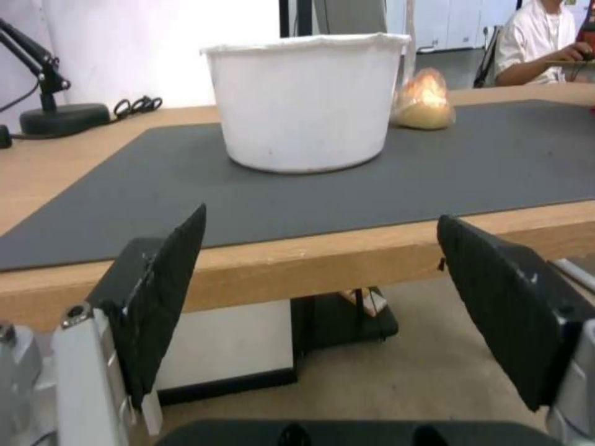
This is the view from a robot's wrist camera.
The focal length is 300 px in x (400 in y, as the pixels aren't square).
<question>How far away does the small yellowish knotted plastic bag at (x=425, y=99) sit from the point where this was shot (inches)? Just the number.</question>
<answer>17.0</answer>
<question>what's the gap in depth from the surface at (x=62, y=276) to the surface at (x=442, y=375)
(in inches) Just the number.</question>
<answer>35.9</answer>
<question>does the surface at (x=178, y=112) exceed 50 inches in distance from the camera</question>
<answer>no</answer>
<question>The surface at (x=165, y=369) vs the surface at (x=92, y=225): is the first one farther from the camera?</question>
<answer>yes</answer>
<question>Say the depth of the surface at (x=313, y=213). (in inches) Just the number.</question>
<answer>9.7</answer>
